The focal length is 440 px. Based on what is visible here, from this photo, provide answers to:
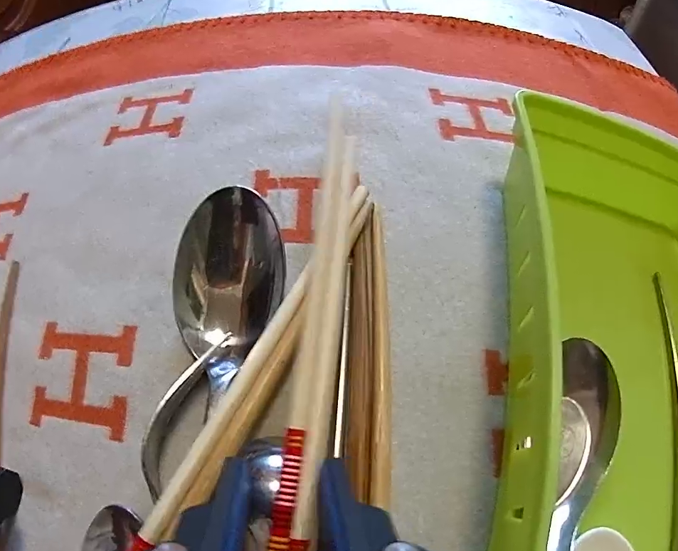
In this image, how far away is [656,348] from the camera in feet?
0.487

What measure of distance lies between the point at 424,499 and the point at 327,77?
212 millimetres

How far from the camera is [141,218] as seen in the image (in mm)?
180

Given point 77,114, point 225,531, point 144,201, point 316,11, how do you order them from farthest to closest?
point 316,11
point 77,114
point 144,201
point 225,531

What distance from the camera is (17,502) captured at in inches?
4.55

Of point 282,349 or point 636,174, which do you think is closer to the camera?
point 282,349

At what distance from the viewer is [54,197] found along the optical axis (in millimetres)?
191

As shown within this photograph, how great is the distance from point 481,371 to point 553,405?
53 millimetres

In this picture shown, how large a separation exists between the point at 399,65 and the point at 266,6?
134 millimetres

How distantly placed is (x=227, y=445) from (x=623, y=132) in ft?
0.653

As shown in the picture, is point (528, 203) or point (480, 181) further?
point (480, 181)

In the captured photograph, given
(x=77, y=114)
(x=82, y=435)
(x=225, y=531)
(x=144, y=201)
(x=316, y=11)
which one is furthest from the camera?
(x=316, y=11)

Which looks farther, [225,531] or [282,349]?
[282,349]

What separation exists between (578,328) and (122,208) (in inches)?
7.96

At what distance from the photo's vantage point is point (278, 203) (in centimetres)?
18.1

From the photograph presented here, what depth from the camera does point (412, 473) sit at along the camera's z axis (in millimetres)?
129

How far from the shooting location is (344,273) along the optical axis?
0.513ft

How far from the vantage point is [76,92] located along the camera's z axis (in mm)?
240

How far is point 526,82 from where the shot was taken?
9.21 inches

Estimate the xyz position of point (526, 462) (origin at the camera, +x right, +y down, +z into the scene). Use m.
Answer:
(0.053, 0.048, 0.104)

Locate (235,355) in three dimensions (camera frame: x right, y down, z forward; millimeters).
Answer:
(-34, 26, 139)

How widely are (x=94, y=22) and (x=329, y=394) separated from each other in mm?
398

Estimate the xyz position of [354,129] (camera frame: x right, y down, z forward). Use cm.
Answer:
(0.9, -7.2, 20.5)
